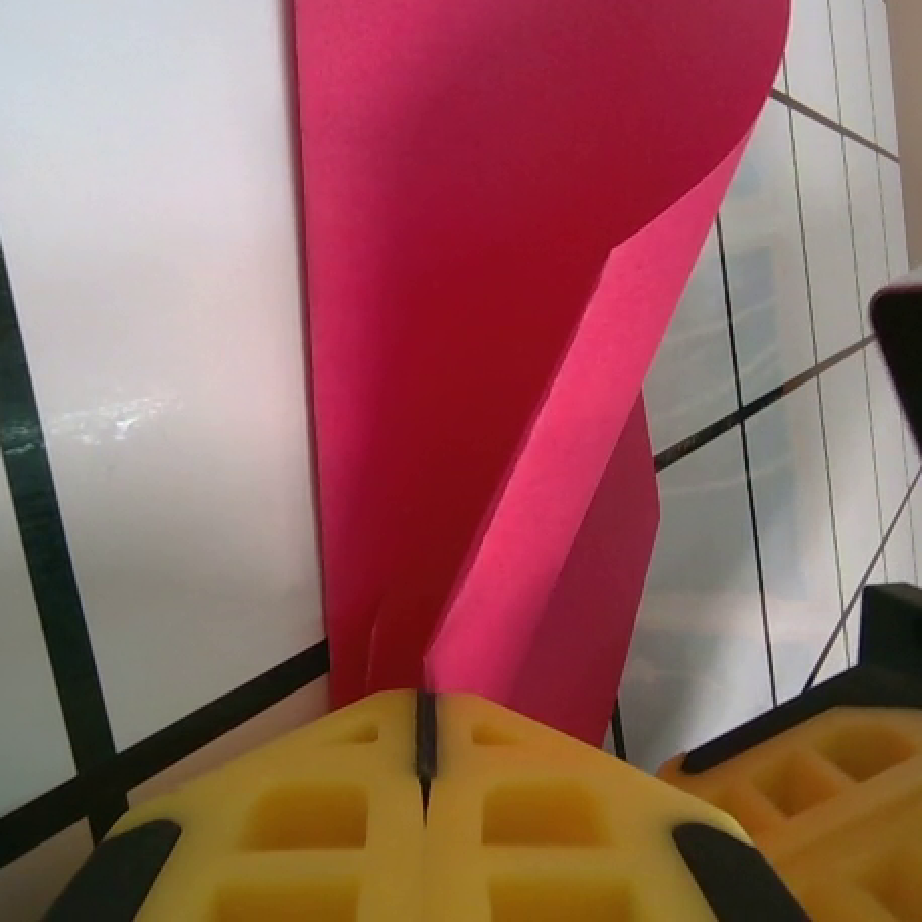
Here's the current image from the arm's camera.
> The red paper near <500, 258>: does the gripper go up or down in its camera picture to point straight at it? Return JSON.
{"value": "up"}
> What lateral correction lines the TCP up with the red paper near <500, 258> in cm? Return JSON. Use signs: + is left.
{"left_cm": -1.0}
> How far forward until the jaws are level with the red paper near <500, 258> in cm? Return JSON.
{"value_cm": 3.8}
